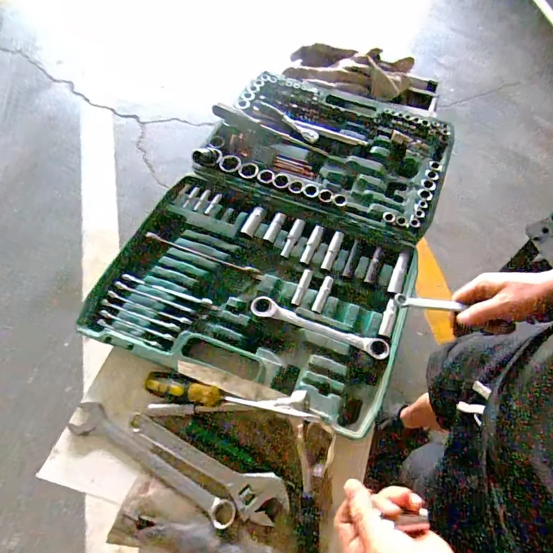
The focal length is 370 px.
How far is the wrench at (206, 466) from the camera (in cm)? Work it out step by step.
Edge pixels: (132, 430), (289, 501)
Real size across the view ≈ 22.3 cm
Apparent size = √((289 − 132)² + (501 − 430)²) = 172 px
Depth = focal length × real size / apparent size = 370 × 22.3 / 172 = 48.0 cm
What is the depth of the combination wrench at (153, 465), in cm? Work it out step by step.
Edge pixels: (75, 411), (234, 517)
Real size across the view ≈ 25.0 cm
Apparent size = √((234 − 75)² + (517 − 411)²) = 191 px
Depth = focal length × real size / apparent size = 370 × 25.0 / 191 = 48.4 cm
